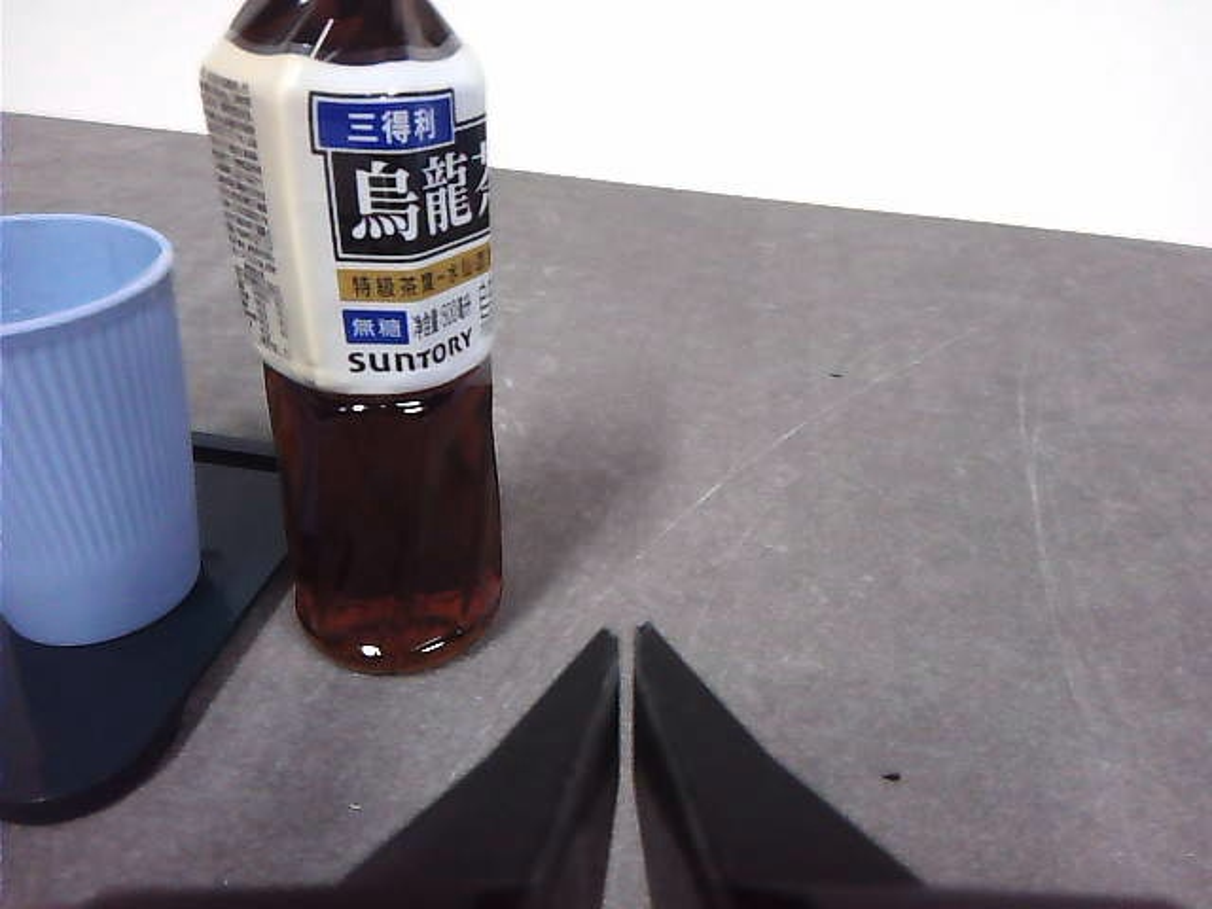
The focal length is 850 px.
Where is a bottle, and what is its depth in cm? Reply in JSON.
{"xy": [343, 105], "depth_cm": 17.0}
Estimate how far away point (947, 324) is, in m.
0.503
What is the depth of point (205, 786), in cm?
22.2
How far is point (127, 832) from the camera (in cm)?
21.0
